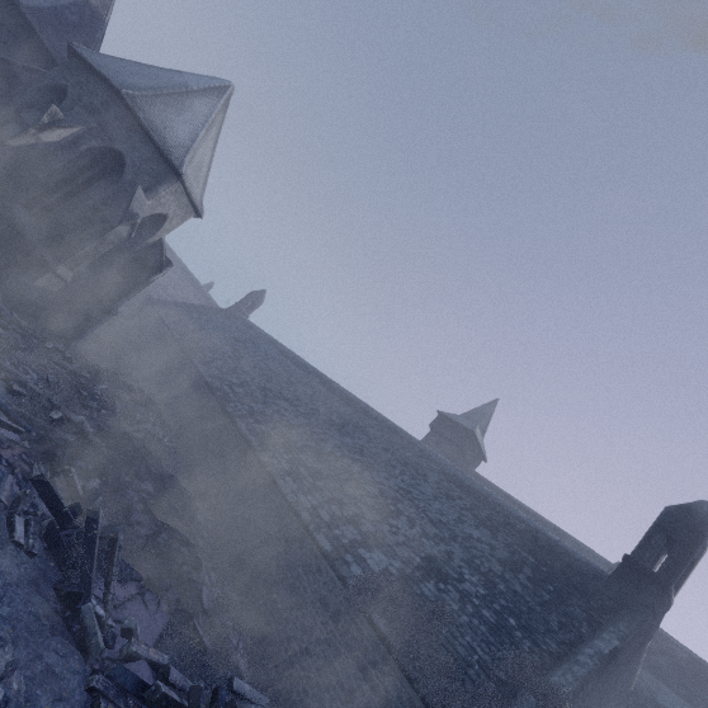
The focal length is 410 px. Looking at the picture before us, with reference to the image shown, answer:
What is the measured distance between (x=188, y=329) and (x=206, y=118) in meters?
20.7

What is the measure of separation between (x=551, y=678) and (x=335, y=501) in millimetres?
7565

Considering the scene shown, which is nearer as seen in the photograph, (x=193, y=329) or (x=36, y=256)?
(x=36, y=256)

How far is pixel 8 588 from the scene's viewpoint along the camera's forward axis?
5.65 meters

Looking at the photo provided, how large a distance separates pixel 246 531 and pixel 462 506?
8272mm

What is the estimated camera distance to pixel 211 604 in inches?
363

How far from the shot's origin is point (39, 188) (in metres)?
13.1

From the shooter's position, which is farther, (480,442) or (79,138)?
(480,442)

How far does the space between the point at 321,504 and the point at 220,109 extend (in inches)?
638

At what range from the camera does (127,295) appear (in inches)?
646

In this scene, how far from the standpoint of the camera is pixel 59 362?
43.2ft

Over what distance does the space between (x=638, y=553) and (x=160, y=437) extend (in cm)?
1794

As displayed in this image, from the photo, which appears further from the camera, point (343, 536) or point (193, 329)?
point (193, 329)

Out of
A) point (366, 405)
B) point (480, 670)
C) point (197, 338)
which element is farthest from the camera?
point (197, 338)

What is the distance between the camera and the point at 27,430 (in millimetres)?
8932

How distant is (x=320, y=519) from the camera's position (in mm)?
13273

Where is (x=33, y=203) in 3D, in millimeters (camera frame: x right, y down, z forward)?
(-10580, -4950, 13188)

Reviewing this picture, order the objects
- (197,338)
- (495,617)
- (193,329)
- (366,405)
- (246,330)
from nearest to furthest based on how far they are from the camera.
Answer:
(495,617), (366,405), (197,338), (193,329), (246,330)

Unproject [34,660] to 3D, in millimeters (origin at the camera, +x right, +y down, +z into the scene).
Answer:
(-4155, 3985, 5180)

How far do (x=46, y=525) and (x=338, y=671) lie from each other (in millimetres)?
7281

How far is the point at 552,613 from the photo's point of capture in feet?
38.0

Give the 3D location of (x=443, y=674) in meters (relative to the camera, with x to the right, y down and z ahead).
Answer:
(1.93, 6.96, 8.83)

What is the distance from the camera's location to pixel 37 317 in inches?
588
